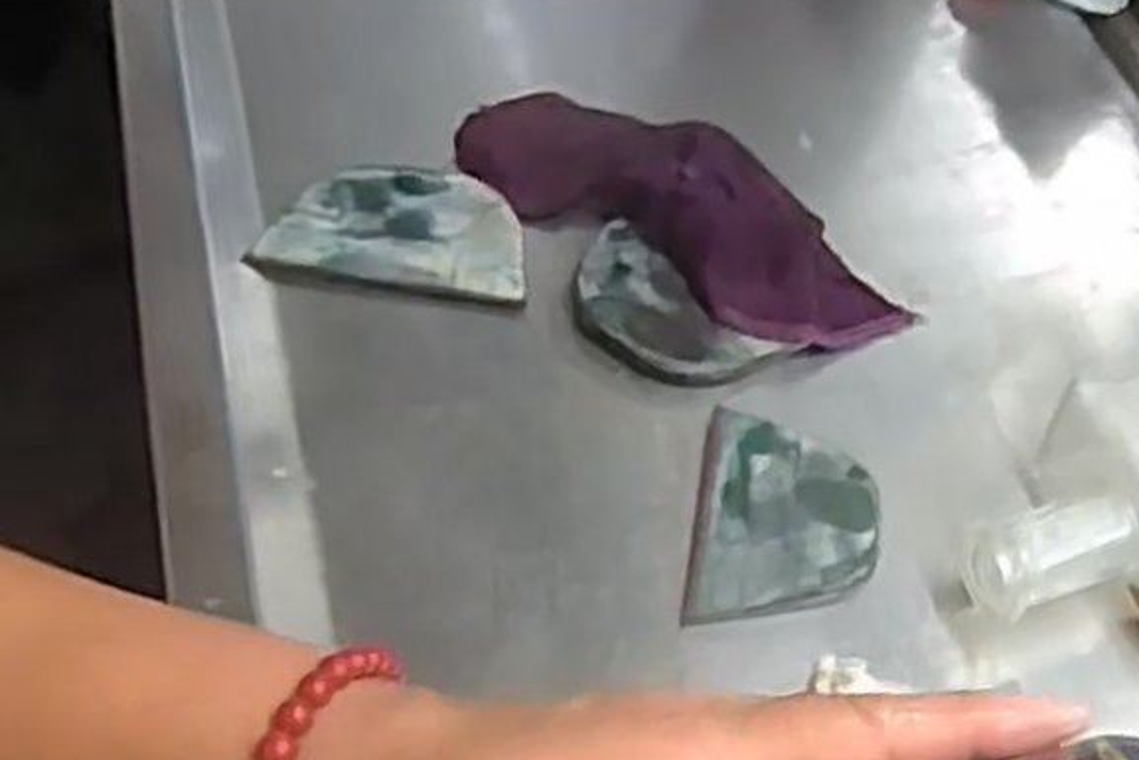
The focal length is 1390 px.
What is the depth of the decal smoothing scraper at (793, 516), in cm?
44.7
